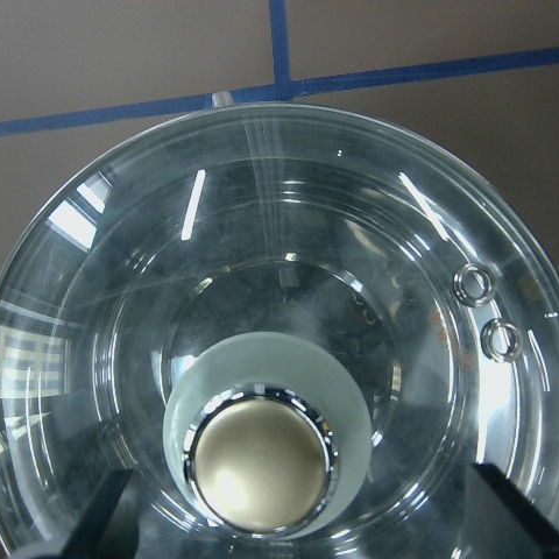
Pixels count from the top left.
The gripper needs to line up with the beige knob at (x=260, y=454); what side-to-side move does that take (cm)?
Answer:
Left: 1.1 cm.
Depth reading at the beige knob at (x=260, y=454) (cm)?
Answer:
15.0 cm.
